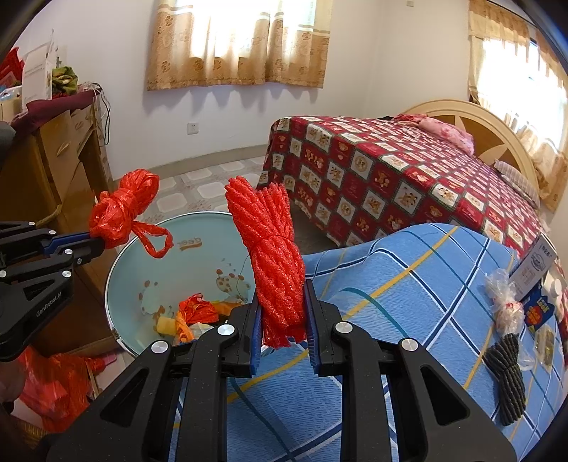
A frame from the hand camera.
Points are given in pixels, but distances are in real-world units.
dist the spot at pixel (x=413, y=76) to the spot at pixel (x=424, y=110) ... 0.45 m
the spot at pixel (x=424, y=110) distance from lens ... 1.76 m
nearest pick (the spot at pixel (x=413, y=76), the spot at pixel (x=250, y=420)) ... The spot at pixel (x=250, y=420)
the spot at pixel (x=366, y=107) z-depth ... 2.35 m
direct distance the spot at pixel (x=366, y=107)–the spot at pixel (x=102, y=203) ... 3.01 m
depth at the spot at pixel (x=140, y=310) ... 0.25 m
the spot at pixel (x=141, y=333) camera range ... 0.22 m
sensor-to-spot at pixel (x=102, y=203) distance ... 0.14 m
